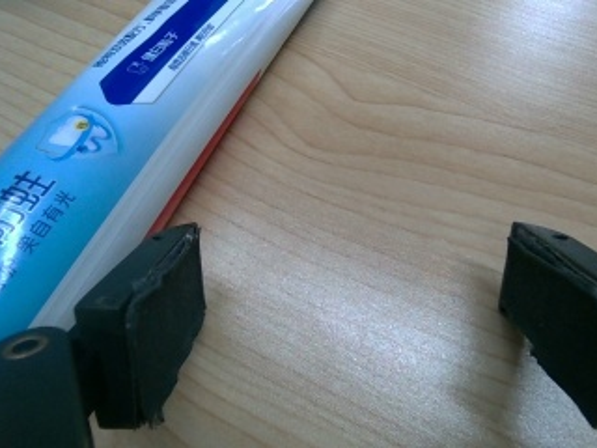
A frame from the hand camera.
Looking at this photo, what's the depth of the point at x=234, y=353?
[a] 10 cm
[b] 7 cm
[a] 10 cm
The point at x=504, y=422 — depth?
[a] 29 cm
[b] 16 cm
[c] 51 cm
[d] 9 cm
[d] 9 cm
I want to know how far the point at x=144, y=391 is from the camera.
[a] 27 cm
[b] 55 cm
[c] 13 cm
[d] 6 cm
[d] 6 cm
